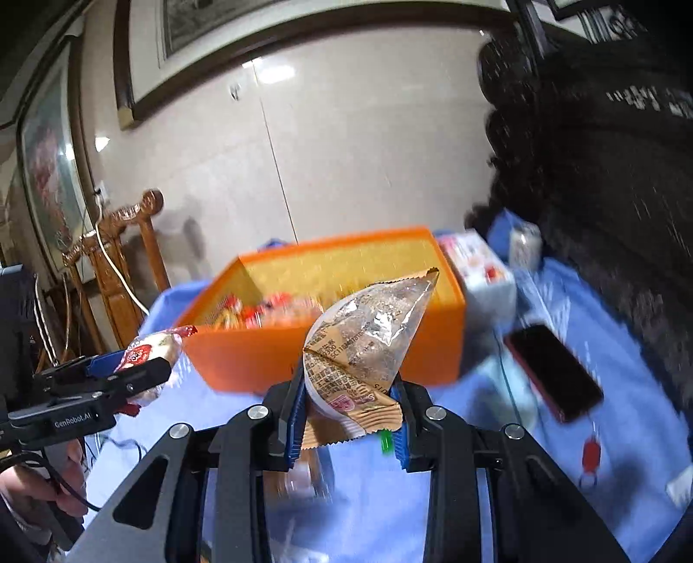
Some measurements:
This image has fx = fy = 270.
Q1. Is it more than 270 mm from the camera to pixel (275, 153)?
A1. Yes.

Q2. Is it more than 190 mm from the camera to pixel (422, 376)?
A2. Yes.

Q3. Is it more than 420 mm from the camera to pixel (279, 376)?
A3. No.

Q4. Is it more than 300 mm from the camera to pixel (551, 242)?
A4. Yes.

